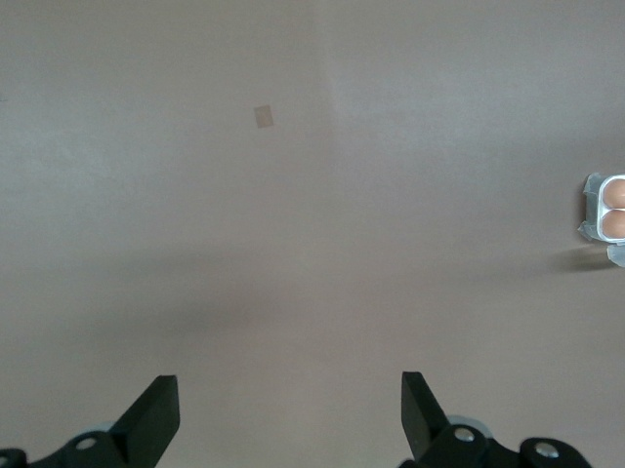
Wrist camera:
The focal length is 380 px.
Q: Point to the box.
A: (591, 196)
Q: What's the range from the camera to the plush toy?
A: This photo doesn't show any plush toy.
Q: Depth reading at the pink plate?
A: I don't see a pink plate.
